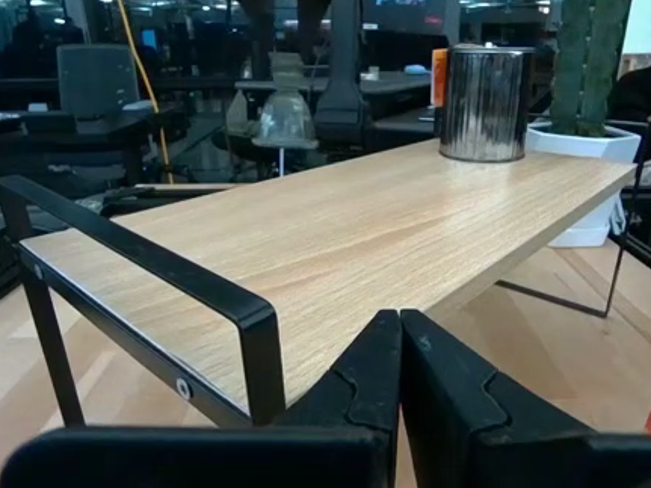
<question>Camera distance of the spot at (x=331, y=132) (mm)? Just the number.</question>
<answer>700</answer>
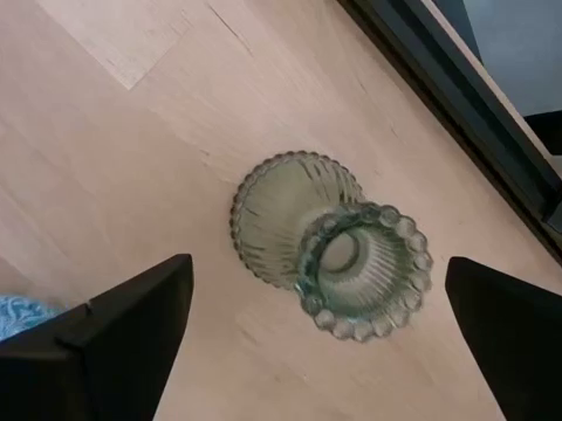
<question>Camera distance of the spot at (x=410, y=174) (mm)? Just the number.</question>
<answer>199</answer>
